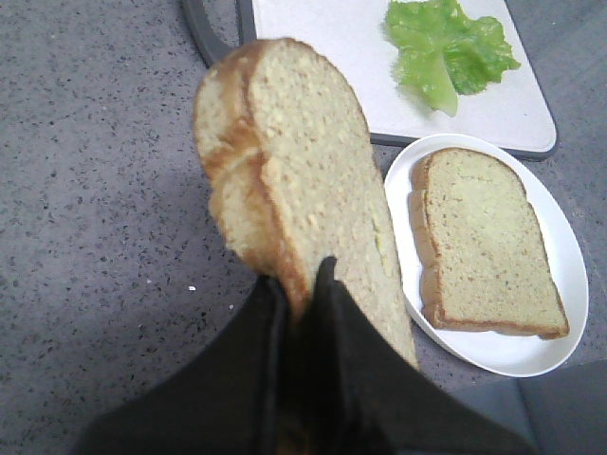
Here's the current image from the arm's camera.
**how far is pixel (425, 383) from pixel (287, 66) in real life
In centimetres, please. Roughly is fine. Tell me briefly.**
Between pixel (287, 66) and pixel (425, 383), the distance is 9 centimetres.

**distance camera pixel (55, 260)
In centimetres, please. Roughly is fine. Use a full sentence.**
From the look of it, pixel (55, 260) is 24 centimetres from the camera.

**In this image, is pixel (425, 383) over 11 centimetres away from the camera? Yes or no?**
no

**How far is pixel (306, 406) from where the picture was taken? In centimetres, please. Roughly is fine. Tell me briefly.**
Looking through the camera, pixel (306, 406) is about 10 centimetres away.

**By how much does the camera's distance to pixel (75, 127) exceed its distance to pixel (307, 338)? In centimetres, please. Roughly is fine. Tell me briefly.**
The range offset of pixel (75, 127) beyond pixel (307, 338) is 16 centimetres.

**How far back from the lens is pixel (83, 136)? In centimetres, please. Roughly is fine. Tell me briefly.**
Along the camera's viewing axis, pixel (83, 136) is 27 centimetres out.

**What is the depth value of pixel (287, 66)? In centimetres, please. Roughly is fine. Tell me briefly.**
Measured from the camera, pixel (287, 66) is 13 centimetres away.

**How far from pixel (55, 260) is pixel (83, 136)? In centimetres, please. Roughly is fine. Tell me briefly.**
The distance from pixel (83, 136) to pixel (55, 260) is 8 centimetres.

